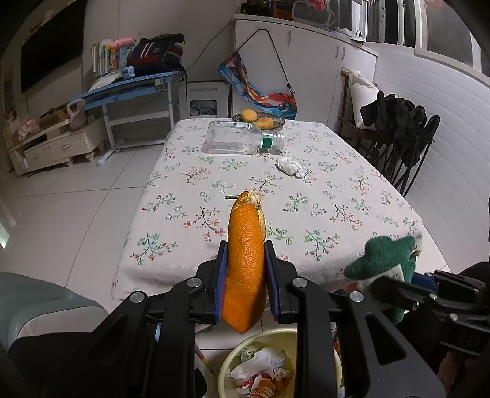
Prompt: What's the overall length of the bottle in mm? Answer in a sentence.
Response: The span of the bottle along its longest direction is 156 mm.

